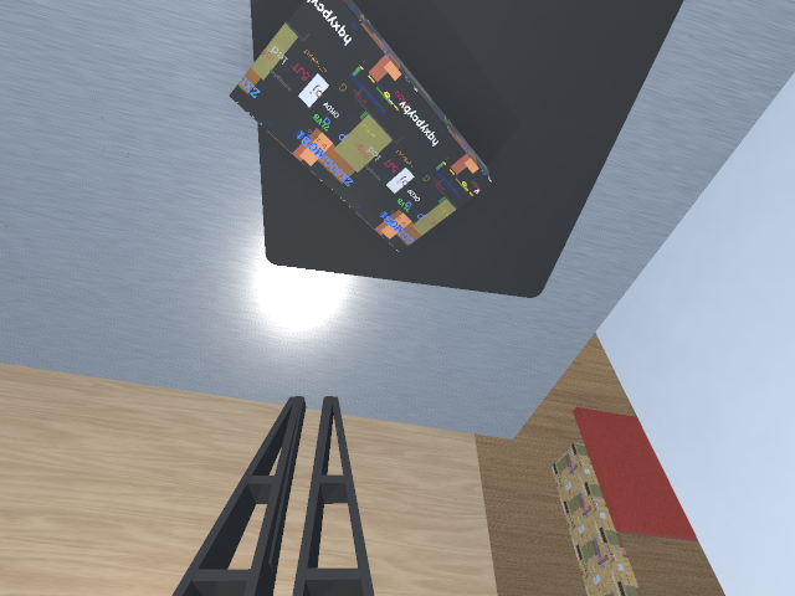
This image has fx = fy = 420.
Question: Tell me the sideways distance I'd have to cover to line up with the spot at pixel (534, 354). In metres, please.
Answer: right: 0.178 metres

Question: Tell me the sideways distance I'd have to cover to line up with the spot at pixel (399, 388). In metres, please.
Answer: right: 0.028 metres

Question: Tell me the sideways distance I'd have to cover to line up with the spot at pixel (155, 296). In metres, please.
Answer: left: 0.214 metres

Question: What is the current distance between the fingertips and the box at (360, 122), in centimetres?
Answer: around 22.0 centimetres

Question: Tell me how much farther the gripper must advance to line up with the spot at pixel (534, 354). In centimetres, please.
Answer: around 25.1 centimetres

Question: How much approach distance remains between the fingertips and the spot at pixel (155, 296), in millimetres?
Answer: around 260 millimetres

